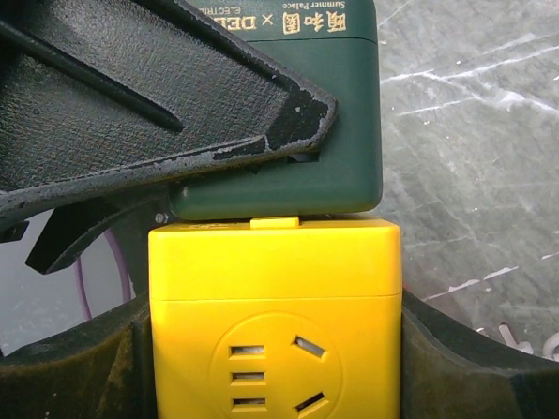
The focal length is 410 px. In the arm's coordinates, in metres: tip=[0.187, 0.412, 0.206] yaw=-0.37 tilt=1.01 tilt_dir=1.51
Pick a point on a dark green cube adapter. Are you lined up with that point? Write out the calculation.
Dark green cube adapter: pixel (316, 35)
Going straight down, the gripper lands at: (284, 274)
Error right in the image: about 0.034 m
Error up in the image: about 0.059 m
Image right, in the arm's axes = (cos(yaw), sin(yaw)) = (cos(-0.37), sin(-0.37)) = (0.932, -0.362)
Image up, in the arm's axes = (-sin(yaw), cos(yaw)) = (0.362, 0.932)
Move = error right * image right + error up * image up = 0.034 * (0.932, -0.362) + 0.059 * (0.362, 0.932) = (0.053, 0.043) m
Goal = tip + move = (0.187, 0.412) + (0.053, 0.043) = (0.240, 0.455) m
Distance to move = sqrt(0.053^2 + 0.043^2) = 0.068 m
Lined up (within 0.02 m)? 0.068 >= 0.02, so no
